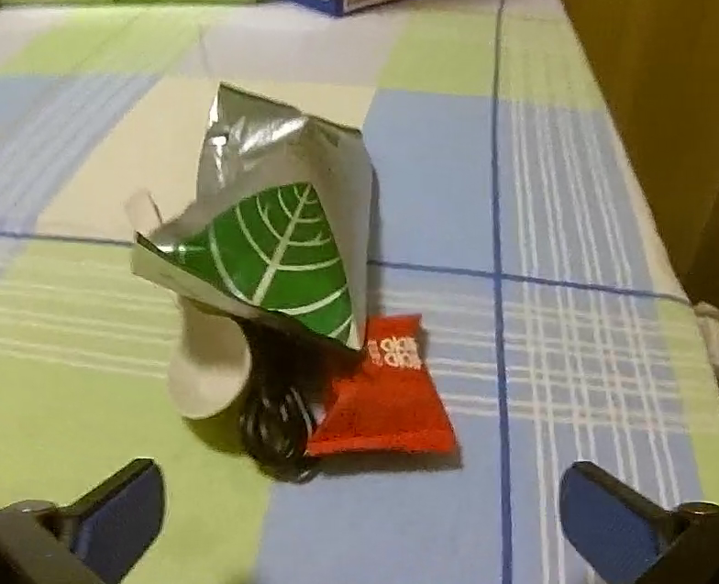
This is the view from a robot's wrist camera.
How far away does the spot at pixel (690, 14) sit from the point where this was shot? Use cm. Round it. Just the number.
62

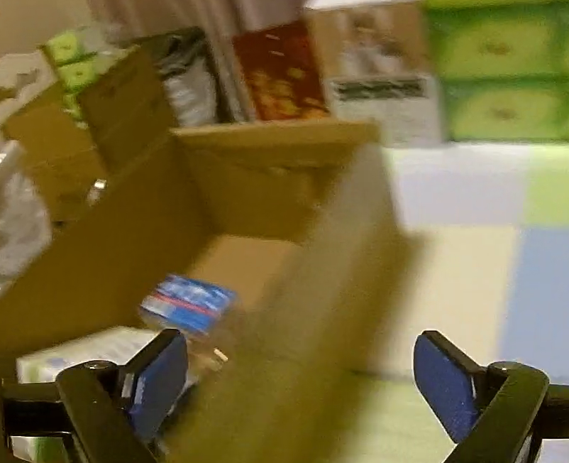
How far away does the spot at pixel (565, 410) sit from the point where this was shot? Use cm. Round it. Just the number.
8

